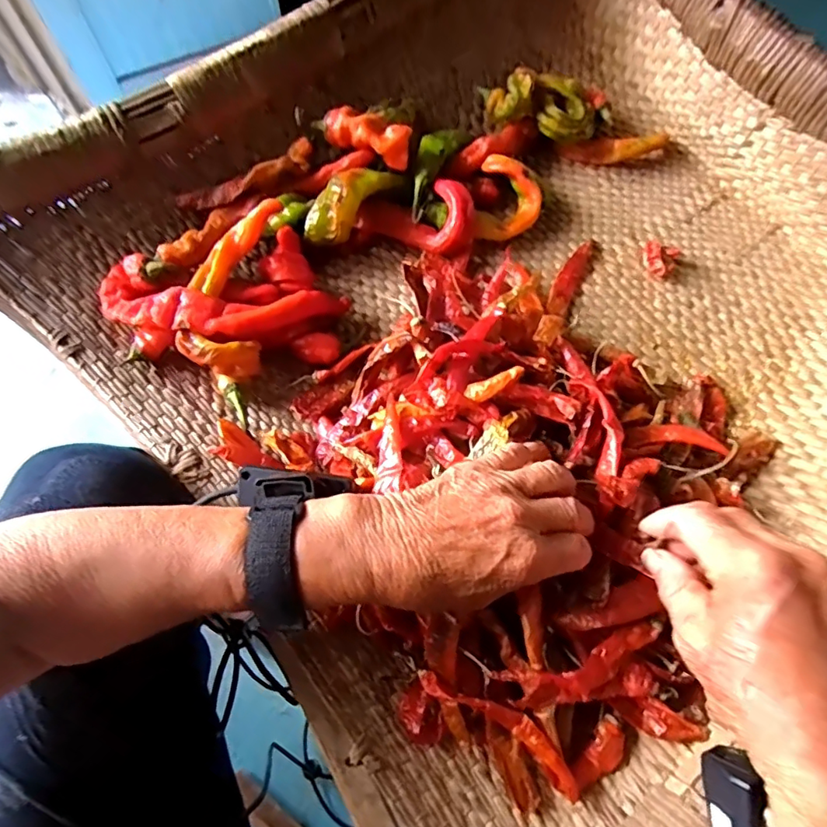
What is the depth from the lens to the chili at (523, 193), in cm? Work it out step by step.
Edges: (499, 154), (499, 241)
True span across the line of sight ≈ 7.6 cm
Span in pixels = 241 − 154 = 87 px
Focal length ≈ 530 px
Depth = focal length × true span ÷ span in pixels = 530 × 7.6 ÷ 87 = 46.3 cm
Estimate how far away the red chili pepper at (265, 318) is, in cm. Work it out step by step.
Edges: (207, 336), (343, 297)
True span across the line of sight ≈ 10.6 cm
Span in pixels = √((343 − 207)² + (336 − 297)²) = 141 px
Depth = focal length × true span ÷ span in pixels = 530 × 10.6 ÷ 141 = 39.8 cm
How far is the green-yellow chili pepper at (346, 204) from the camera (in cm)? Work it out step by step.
Edges: (313, 243), (387, 171)
True span across the line of sight ≈ 8.5 cm
Span in pixels = √((387 − 313)² + (243 − 171)²) = 103 px
Depth = focal length × true span ÷ span in pixels = 530 × 8.5 ÷ 103 = 43.7 cm
